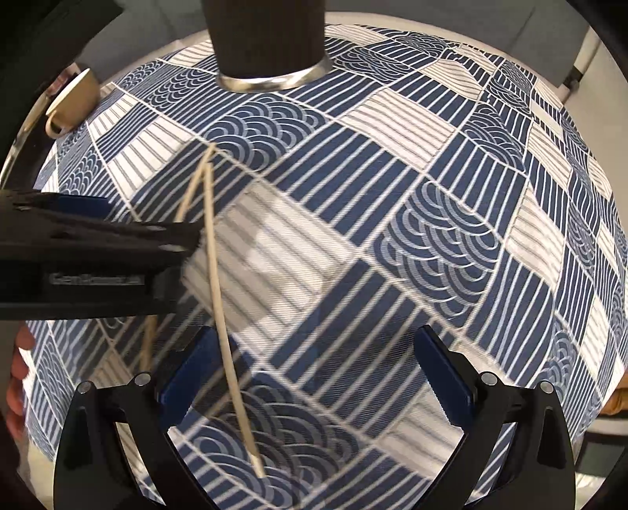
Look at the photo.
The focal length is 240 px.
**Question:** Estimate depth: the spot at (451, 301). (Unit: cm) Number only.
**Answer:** 11.8

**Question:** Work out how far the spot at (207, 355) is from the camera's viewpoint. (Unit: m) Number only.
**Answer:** 0.096

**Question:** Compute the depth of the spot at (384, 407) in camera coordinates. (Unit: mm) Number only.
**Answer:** 103

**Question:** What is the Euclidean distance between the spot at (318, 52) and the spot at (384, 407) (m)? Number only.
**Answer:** 0.274

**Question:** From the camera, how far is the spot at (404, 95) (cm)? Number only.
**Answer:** 16.9

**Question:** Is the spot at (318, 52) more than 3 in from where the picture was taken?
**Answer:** Yes

